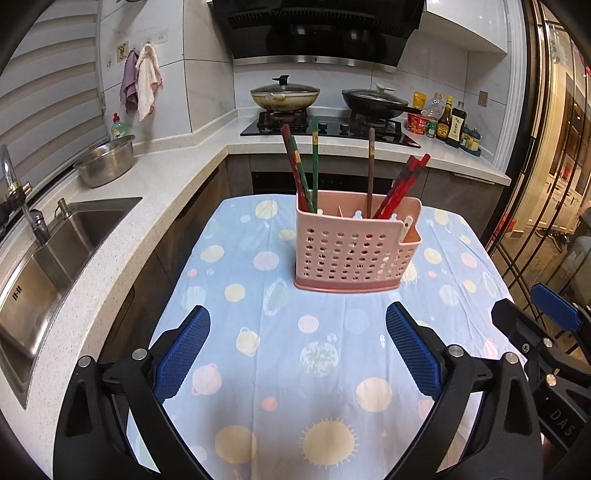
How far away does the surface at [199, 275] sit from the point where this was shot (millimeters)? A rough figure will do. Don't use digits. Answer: Three hundred sixty-nine millimetres.
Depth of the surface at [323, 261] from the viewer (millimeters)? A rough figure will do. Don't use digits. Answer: Three hundred fifteen millimetres.
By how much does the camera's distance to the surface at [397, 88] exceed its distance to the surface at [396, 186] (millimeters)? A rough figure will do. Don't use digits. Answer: Seven hundred twenty-four millimetres.
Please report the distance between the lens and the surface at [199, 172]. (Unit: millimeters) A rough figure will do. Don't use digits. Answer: Five hundred seventy-two millimetres.
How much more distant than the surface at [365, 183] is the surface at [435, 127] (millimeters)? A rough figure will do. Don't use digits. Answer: One hundred forty-one millimetres.
